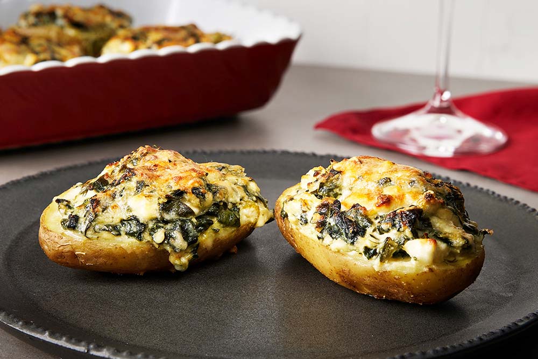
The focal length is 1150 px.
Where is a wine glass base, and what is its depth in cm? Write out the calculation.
Location: (439, 134)
Edge pixels: (372, 130), (507, 138)
Span in the image = √((507 - 372)² + (138 - 130)²) = 135 px
Physical span ≈ 8.0 cm
Distance = focal length · physical span / span in the image = 1150 · 8.0 / 135 = 68.1 cm
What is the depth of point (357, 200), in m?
0.433
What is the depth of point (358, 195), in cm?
43.5
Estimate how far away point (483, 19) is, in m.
0.878
